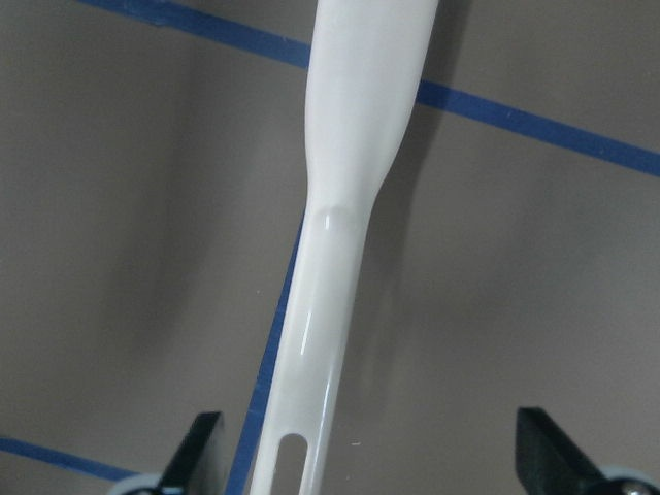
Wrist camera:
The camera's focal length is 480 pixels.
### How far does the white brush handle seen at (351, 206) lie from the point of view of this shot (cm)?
17 centimetres

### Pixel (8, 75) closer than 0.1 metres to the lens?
no

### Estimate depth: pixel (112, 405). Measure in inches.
10 inches

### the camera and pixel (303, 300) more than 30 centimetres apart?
no

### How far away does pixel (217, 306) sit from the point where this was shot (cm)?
24 centimetres

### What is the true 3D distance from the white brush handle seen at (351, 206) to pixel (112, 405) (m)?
0.18 metres

